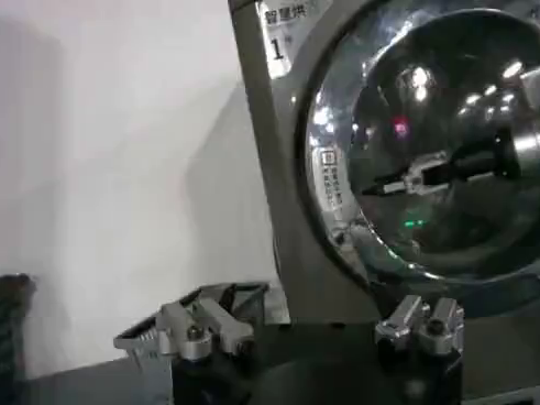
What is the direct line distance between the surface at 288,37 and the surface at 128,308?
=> ~1.09 m
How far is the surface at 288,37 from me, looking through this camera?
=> 0.59 m from the camera.
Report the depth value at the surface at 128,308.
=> It's about 1.30 m away.
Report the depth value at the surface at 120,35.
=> 1.27 m, roughly.
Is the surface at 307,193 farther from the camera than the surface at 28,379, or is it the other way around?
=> The surface at 28,379 is more distant.
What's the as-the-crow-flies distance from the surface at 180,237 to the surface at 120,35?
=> roughly 0.72 m
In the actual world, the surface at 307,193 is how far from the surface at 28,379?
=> Roughly 1.33 m.
